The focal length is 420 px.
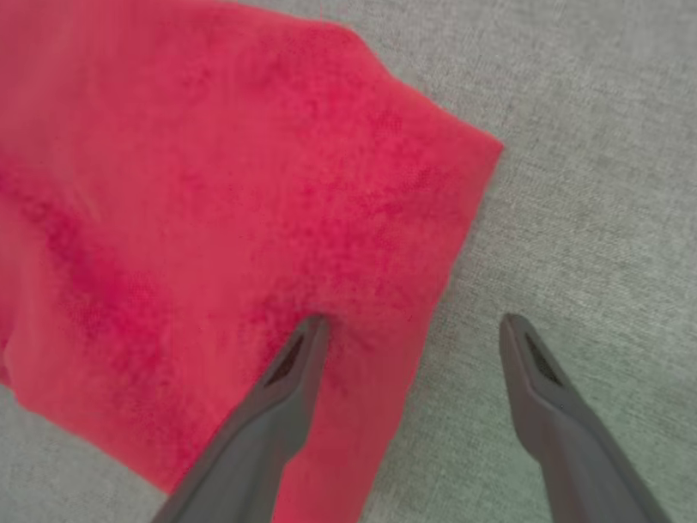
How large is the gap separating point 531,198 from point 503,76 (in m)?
0.04

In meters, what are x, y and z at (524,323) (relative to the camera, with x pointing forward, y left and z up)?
(0.096, -0.041, -0.015)

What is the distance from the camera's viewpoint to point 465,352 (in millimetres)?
129

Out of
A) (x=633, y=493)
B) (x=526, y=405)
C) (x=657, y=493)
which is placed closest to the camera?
(x=633, y=493)

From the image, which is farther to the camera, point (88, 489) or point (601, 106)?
point (88, 489)

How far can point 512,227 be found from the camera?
13.1 cm

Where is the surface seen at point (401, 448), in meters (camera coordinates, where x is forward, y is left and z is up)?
(0.131, -0.016, -0.058)

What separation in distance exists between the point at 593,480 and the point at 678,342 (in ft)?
0.27

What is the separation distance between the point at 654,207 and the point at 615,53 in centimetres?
5.7

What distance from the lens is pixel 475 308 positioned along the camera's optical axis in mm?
130

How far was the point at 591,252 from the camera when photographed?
12.4 centimetres

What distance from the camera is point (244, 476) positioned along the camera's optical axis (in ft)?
0.23

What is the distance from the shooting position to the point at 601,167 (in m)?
0.13

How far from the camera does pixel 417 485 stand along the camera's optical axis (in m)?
0.13

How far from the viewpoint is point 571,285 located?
0.12 m

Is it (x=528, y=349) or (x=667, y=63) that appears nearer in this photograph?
(x=528, y=349)

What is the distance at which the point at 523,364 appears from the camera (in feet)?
0.28

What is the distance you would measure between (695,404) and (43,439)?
224 millimetres

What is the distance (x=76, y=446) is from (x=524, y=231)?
6.97 inches

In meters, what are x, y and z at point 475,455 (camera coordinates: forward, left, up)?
(0.125, -0.038, -0.059)

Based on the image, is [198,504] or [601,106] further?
[601,106]

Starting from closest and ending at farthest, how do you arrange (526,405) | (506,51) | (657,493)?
(526,405)
(657,493)
(506,51)

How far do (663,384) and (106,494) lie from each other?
0.19 metres
